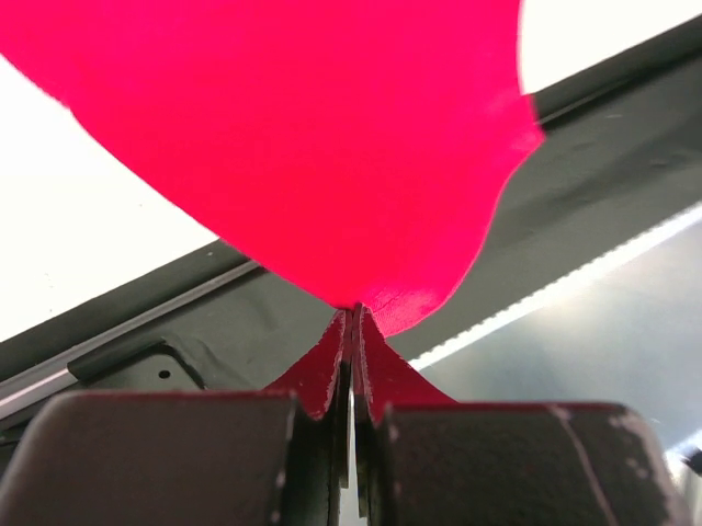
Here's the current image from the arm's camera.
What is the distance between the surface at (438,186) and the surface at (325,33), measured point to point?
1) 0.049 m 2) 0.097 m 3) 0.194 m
2) 0.097 m

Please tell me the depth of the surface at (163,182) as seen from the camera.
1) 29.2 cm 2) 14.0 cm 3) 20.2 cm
3) 20.2 cm

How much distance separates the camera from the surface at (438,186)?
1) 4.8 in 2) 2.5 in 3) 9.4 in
3) 9.4 in

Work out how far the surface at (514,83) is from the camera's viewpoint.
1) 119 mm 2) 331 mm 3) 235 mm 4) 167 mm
3) 235 mm

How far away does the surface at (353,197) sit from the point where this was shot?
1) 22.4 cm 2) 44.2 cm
1) 22.4 cm

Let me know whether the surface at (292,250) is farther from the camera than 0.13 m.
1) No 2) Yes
2) Yes

